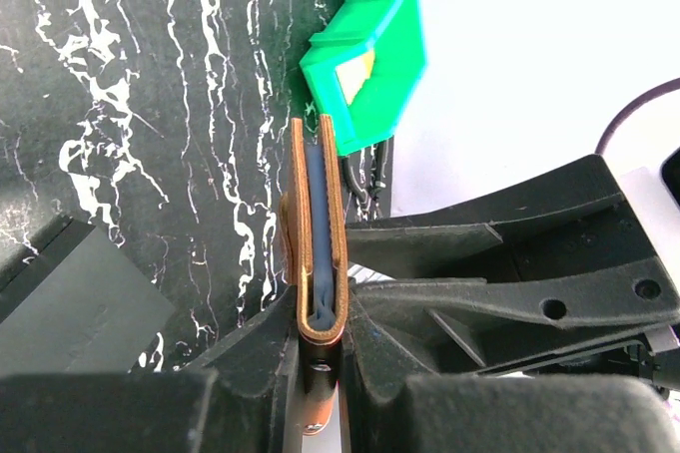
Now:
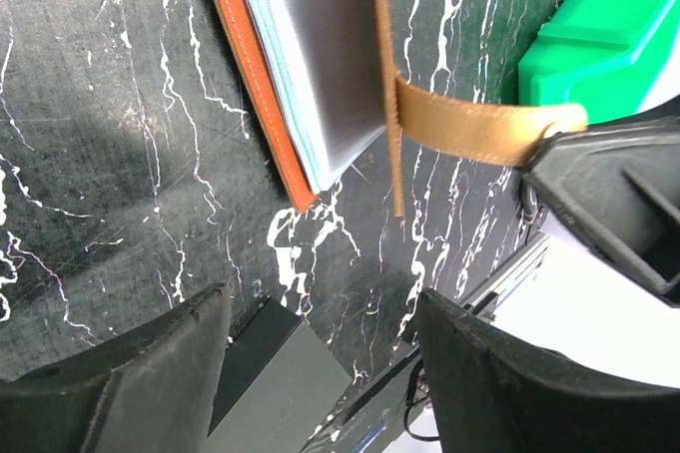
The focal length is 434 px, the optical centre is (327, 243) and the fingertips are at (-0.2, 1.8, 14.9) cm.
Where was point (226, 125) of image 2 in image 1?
out of view
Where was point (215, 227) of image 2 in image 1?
[0, 141]
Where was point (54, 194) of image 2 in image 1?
out of view
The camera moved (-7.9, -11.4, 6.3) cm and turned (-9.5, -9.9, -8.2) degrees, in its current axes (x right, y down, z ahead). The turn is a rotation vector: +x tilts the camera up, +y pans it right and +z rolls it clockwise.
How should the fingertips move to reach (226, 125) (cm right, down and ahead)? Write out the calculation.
In image 1: out of view, so can't triangulate
Estimated depth ≈ 17.0 cm
Right of the camera = (x − centre x) × depth ÷ focal length = (226 − 327) × 17.0 ÷ 434 = -4.0 cm
Down from the camera = (y − centre y) × depth ÷ focal length = (125 − 243) × 17.0 ÷ 434 = -4.6 cm
Offset = (right, down, depth) − fingertips = (-4.0, -4.6, 17.0) − (-0.2, 1.8, 14.9) = (-3.8, -6.4, 2.1) cm
Is that point where the fingertips would close? no
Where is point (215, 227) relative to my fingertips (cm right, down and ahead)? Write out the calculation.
In image 1: (0, 141)
Lens distortion: small
Without the rotation = (0, 141) rotated by (9.5, 9.9, 8.2) degrees = (111, 37)
Disparity in y = 37 − 227 = -190 px
Pixels from centre = 37 − 243 = -206 px
Depth = (focal length × move down − pixels from centre × move ahead) ÷ disparity = (434 × (-11.4) − (-206) × 6.3) ÷ (-190) = (-4947.6 − (-1297.8)) ÷ (-190) = -3649.8 ÷ (-190) = 19.2 cm
Right of the camera = (x − centre x) × depth ÷ focal length = (215 − 327) × 19.2 ÷ 434 = -5.0 cm
Down from the camera = (y − centre y) × depth ÷ focal length = (227 − 243) × 19.2 ÷ 434 = -0.7 cm
Offset = (right, down, depth) − fingertips = (-5.0, -0.7, 19.2) − (-0.2, 1.8, 14.9) = (-4.8, -2.5, 4.3) cm
Is that point where the fingertips would close? no
